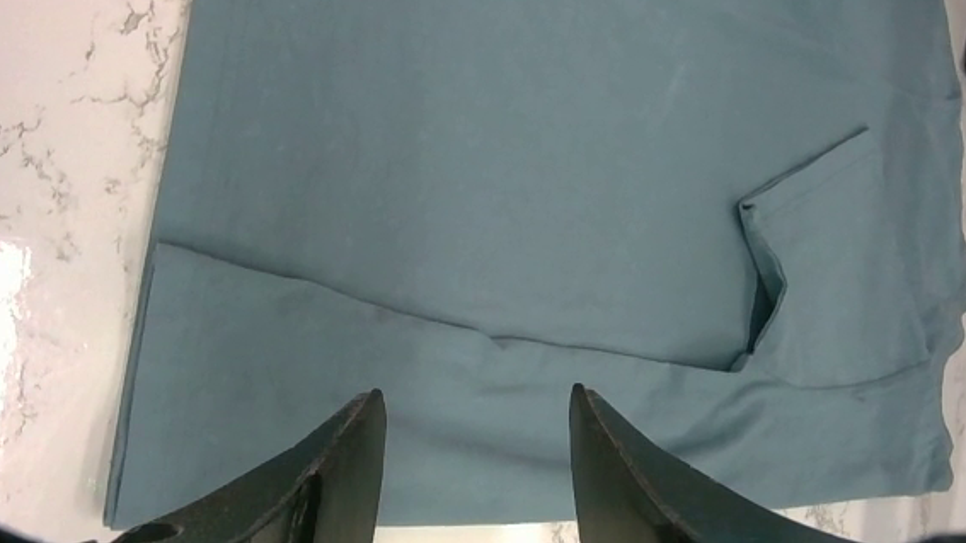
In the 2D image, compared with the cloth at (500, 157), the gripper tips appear lower.
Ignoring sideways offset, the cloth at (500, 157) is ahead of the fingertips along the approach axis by 22.3 centimeters.
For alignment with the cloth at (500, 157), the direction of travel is right.
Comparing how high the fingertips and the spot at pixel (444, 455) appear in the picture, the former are higher.
